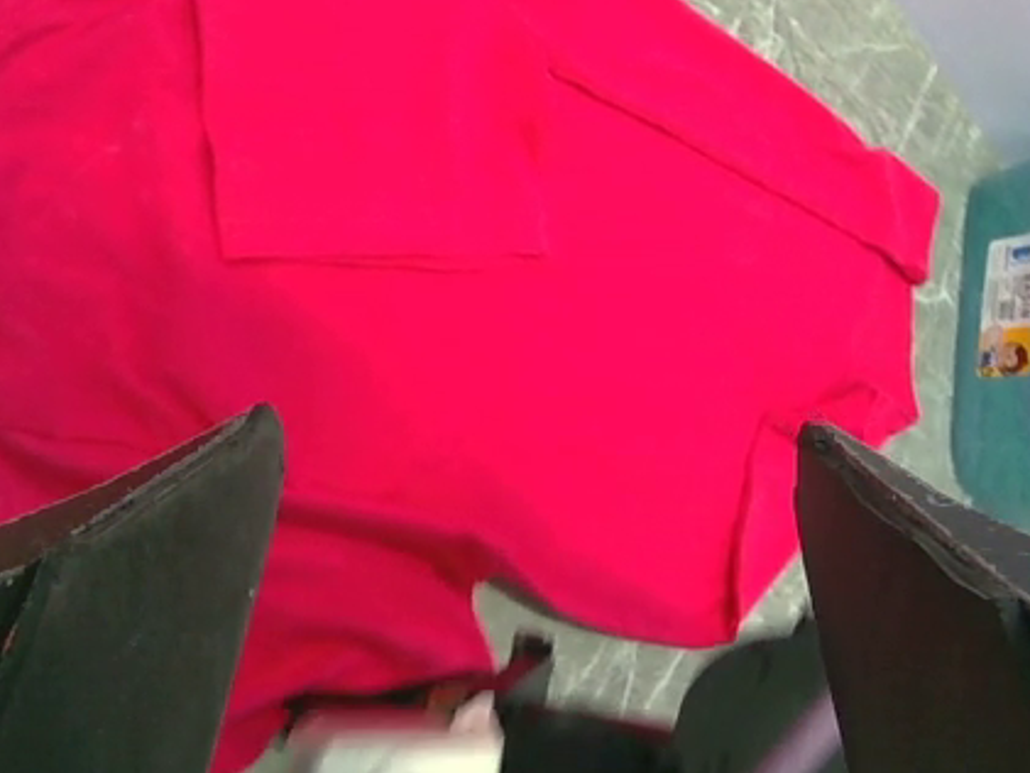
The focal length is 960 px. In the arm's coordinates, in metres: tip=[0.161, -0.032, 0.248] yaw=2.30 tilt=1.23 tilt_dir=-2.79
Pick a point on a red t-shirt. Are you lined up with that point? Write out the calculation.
Red t-shirt: pixel (287, 111)
Spot straight below the gripper: (45, 463)
Error right in the image: about 0.075 m
Error up in the image: about 0.144 m
Image right, in the arm's axes = (cos(yaw), sin(yaw)) = (cos(2.30), sin(2.30)) = (-0.666, 0.746)
Image up, in the arm's axes = (-sin(yaw), cos(yaw)) = (-0.746, -0.666)
Move = error right * image right + error up * image up = 0.075 * (-0.666, 0.746) + 0.144 * (-0.746, -0.666) = (-0.157, -0.040) m
Goal = tip + move = (0.161, -0.032) + (-0.157, -0.040) = (0.004, -0.072) m
Distance to move = sqrt((-0.157)^2 + (-0.040)^2) = 0.162 m
Lined up (within 0.02 m)? 0.162 >= 0.02, so no
